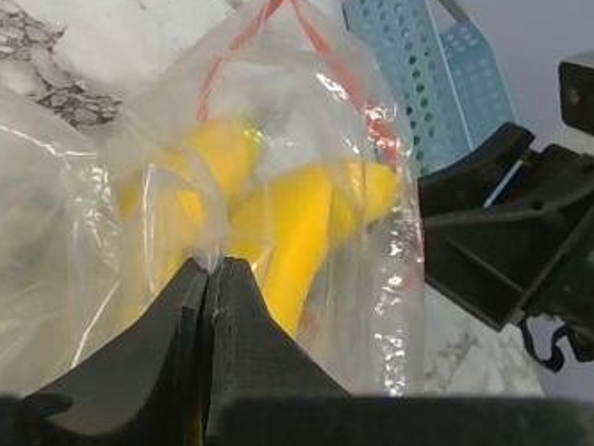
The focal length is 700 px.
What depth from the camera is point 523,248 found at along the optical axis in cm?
36.0

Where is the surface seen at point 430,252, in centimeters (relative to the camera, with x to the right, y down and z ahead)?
(6.6, 1.4, 35.7)

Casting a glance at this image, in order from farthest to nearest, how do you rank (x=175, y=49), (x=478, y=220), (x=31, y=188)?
(x=175, y=49)
(x=478, y=220)
(x=31, y=188)

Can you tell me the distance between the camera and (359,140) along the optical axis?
0.259 metres

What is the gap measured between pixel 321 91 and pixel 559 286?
18.2 cm

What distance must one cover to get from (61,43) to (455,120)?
0.347 meters

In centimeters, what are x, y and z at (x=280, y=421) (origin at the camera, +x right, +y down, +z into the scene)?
(-0.1, 0.9, 3.3)

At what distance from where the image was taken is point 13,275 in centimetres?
25.0

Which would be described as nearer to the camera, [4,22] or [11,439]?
[11,439]

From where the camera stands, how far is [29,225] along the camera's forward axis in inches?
10.35

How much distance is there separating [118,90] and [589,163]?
9.58 inches

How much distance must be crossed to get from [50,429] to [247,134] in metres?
0.209

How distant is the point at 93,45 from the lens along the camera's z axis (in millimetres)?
346

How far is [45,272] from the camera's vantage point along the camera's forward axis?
26.0 centimetres

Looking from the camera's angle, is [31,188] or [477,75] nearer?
[31,188]

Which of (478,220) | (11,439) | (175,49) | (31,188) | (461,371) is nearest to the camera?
(11,439)

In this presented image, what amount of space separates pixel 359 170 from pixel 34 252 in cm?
12.6

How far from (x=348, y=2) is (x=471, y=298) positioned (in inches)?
15.87

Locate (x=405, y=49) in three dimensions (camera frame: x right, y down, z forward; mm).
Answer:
(96, -155, 621)

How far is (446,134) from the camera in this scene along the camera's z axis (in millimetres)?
577

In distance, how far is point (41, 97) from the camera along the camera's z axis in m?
0.303

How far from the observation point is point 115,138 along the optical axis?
0.326 meters

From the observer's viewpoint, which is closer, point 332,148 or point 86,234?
point 332,148
